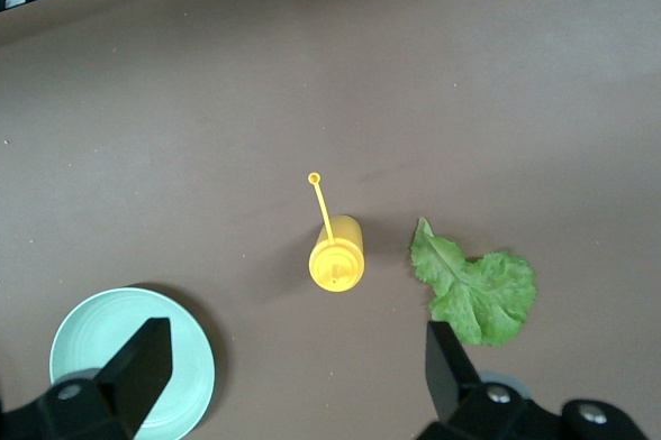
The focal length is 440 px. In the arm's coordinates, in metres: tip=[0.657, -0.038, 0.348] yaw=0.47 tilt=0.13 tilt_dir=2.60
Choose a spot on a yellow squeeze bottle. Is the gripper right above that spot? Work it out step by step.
Yellow squeeze bottle: pixel (336, 255)
Where the gripper would land: (333, 239)
Error right in the picture ≈ 0.004 m
Error up in the picture ≈ -0.011 m
Picture right, in the arm's axes = (cos(yaw), sin(yaw)) = (cos(0.47), sin(0.47)) = (0.892, 0.453)
Picture up, in the arm's axes = (-sin(yaw), cos(yaw)) = (-0.453, 0.892)
Move = error right × picture right + error up × picture up = 0.004 × (0.892, 0.453) + (-0.011) × (-0.453, 0.892) = (0.009, -0.008) m
New position = tip + move = (0.657, -0.038) + (0.009, -0.008) = (0.666, -0.046) m
Length of the move = √(0.009² + (-0.008)²) = 0.012 m
Lined up (within 0.02 m)? 0.012 < 0.02, so yes
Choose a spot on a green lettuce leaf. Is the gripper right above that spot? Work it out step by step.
Green lettuce leaf: pixel (483, 299)
Where the gripper would land: (333, 239)
Error right in the picture ≈ 0.164 m
Error up in the picture ≈ -0.091 m
Picture right, in the arm's axes = (cos(yaw), sin(yaw)) = (cos(0.47), sin(0.47)) = (0.892, 0.453)
Picture up, in the arm's axes = (-sin(yaw), cos(yaw)) = (-0.453, 0.892)
Move = error right × picture right + error up × picture up = 0.164 × (0.892, 0.453) + (-0.091) × (-0.453, 0.892) = (0.188, -0.007) m
New position = tip + move = (0.657, -0.038) + (0.188, -0.007) = (0.845, -0.045) m
Length of the move = √(0.188² + (-0.007)²) = 0.188 m
Lined up (within 0.02 m)? 0.188 ≥ 0.02, so no
